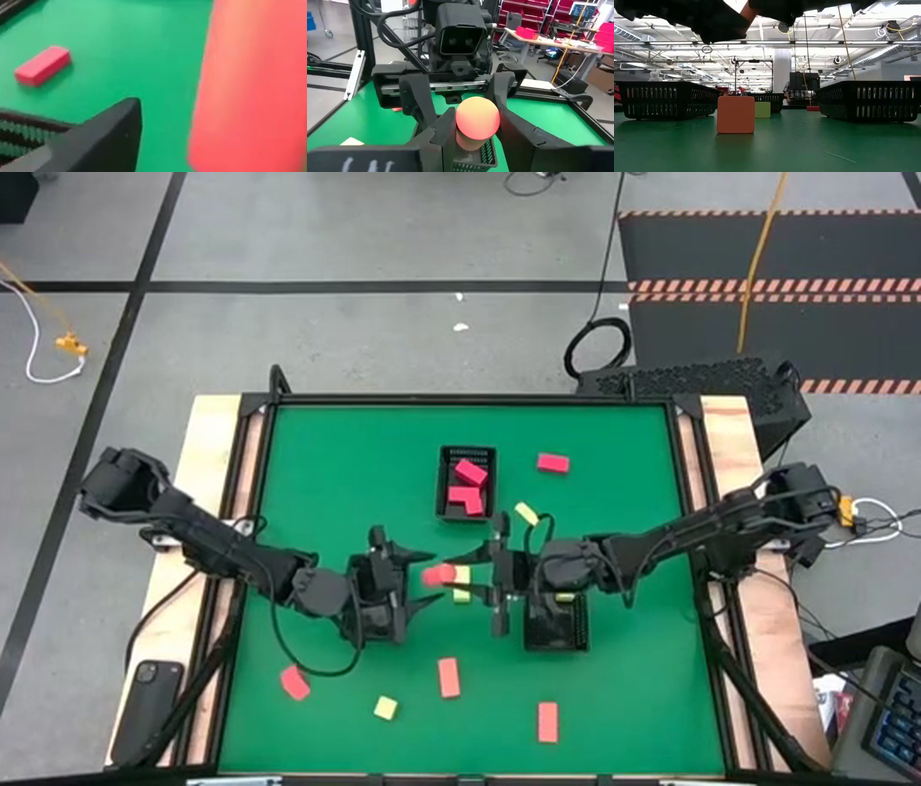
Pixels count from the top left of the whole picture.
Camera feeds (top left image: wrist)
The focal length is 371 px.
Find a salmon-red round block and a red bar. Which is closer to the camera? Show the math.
Salmon-red round block: pixel (271, 53), depth: about 8.9 cm
Red bar: pixel (42, 64), depth: about 43.8 cm
Depths: 8.9 < 43.8
Closer to the camera: salmon-red round block
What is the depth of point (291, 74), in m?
0.089
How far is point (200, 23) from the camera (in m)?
0.533
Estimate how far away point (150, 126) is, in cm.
36.6
